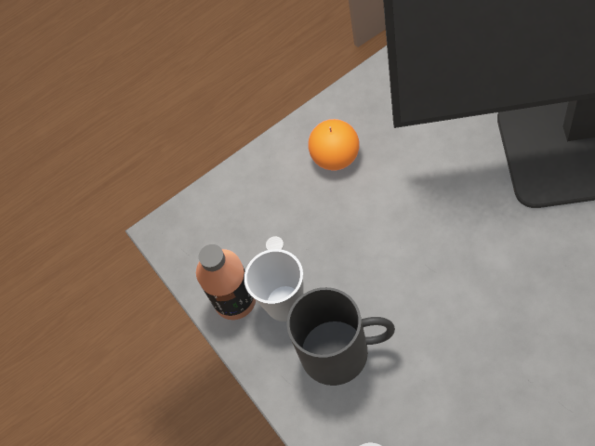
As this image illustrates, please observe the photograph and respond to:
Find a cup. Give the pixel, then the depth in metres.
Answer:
(275,282), 1.085 metres

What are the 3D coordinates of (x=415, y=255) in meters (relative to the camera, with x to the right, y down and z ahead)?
(0.154, 0.042, 1.095)

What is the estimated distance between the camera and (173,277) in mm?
1132

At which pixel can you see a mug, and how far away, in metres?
(329,332), 1.058 metres

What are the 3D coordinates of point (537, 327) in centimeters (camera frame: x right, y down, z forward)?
(29.5, 12.8, 102.5)

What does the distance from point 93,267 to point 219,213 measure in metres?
0.799

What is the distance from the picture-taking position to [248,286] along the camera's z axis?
3.327ft

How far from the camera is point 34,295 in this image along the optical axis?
6.119 feet

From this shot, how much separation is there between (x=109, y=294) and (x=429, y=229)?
0.951m

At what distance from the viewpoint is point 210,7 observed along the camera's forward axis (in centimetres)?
219.8

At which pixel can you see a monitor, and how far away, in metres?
[548, 68], 0.971 metres

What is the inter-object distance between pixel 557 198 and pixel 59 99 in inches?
56.35

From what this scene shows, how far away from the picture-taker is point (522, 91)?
100.6cm

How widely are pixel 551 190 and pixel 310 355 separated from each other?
0.406 meters

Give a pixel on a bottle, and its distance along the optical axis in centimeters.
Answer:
[224, 282], 100.2 centimeters

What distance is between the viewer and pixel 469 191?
1.127 m

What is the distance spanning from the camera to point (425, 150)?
1168 millimetres

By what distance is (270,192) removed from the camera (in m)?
1.173
